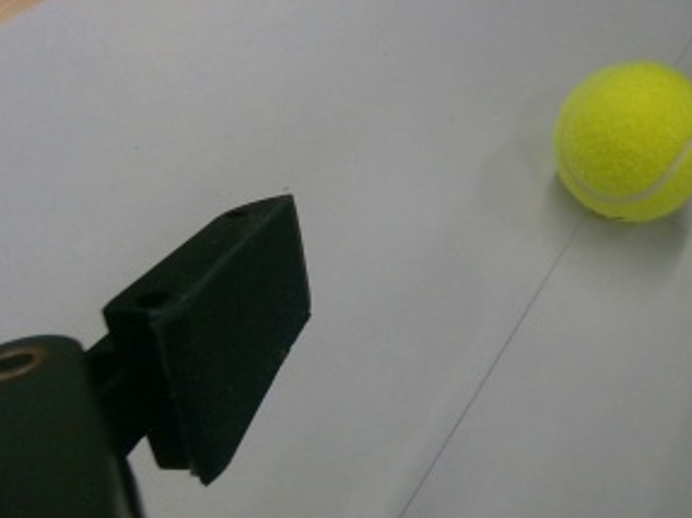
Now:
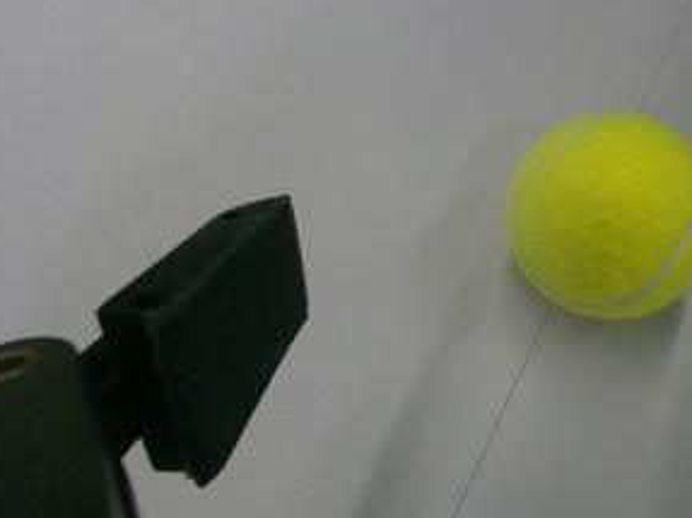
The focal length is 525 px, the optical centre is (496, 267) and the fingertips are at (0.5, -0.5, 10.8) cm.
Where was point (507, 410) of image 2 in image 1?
[531, 310]
